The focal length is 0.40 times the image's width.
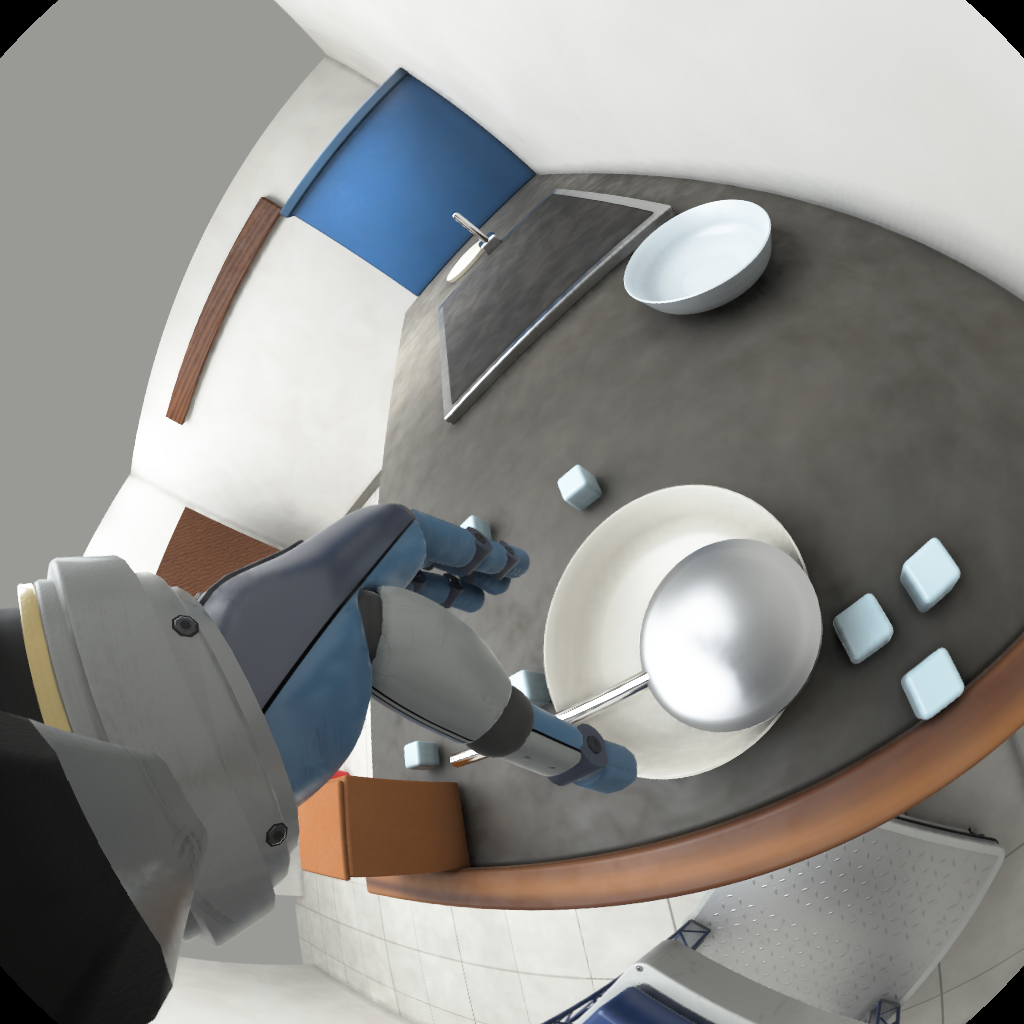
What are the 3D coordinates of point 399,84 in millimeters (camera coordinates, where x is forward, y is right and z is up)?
(909, -424, 1612)

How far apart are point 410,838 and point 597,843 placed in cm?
15.9

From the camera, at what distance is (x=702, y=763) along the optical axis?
17.1cm

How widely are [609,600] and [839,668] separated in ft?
0.562

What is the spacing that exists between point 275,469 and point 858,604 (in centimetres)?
373.7

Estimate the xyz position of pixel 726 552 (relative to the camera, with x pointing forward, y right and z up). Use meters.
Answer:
(0.194, 0.111, -0.021)

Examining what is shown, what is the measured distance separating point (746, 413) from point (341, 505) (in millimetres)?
3717

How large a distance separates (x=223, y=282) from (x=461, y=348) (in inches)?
95.71

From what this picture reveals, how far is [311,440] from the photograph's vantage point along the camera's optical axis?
3.025 meters

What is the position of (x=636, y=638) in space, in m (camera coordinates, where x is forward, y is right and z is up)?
(0.275, 0.089, -0.090)

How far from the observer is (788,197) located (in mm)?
315

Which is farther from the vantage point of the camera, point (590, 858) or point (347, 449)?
point (347, 449)

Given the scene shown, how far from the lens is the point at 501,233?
1119 mm

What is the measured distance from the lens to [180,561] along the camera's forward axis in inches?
85.02

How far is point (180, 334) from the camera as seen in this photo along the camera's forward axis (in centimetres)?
211.1

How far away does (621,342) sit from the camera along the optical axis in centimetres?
44.0

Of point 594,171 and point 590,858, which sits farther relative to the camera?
point 594,171

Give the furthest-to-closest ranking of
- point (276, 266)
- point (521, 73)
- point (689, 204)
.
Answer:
point (276, 266)
point (521, 73)
point (689, 204)

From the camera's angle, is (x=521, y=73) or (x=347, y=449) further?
(x=347, y=449)

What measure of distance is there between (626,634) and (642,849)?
0.153 metres

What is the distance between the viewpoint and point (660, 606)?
21.0cm

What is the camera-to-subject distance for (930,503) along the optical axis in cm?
15.6

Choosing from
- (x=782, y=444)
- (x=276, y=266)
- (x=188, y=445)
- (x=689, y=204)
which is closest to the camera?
(x=782, y=444)
